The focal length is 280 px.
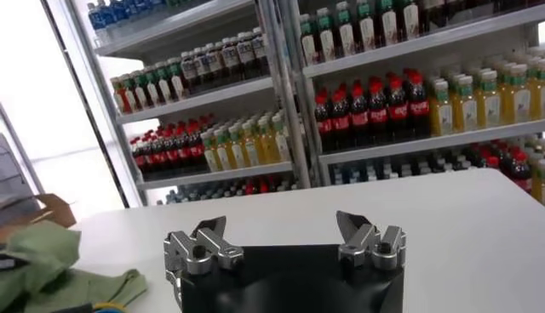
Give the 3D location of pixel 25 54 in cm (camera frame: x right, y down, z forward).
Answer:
(-193.8, -80.0, 215.2)

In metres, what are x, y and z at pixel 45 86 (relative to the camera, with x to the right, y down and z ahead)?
(-1.825, -0.568, 2.194)

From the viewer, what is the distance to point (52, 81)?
2159 mm

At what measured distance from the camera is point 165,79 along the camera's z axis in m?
1.210

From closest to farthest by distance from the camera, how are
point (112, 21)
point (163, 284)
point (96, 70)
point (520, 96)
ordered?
1. point (163, 284)
2. point (520, 96)
3. point (112, 21)
4. point (96, 70)

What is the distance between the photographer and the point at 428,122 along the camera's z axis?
101.2 cm

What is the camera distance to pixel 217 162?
1265mm

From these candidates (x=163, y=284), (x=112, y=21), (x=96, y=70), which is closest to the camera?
(x=163, y=284)

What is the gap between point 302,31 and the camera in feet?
3.386

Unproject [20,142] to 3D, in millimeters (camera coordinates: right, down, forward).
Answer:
(-2277, -138, 2466)

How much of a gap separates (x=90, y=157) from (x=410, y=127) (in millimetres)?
2394

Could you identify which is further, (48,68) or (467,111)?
(48,68)

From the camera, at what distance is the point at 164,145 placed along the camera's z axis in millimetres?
1318

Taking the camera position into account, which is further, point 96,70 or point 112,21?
point 96,70

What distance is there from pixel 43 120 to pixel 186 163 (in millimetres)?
1828

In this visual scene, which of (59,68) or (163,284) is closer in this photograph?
(163,284)

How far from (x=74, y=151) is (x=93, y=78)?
0.881 metres

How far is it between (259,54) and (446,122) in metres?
0.722

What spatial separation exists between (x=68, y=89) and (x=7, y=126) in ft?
2.727

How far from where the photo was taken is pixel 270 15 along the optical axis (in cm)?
90.3

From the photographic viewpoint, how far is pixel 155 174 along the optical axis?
4.560 ft

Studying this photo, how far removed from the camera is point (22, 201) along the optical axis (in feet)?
7.742

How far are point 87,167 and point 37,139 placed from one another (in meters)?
0.542
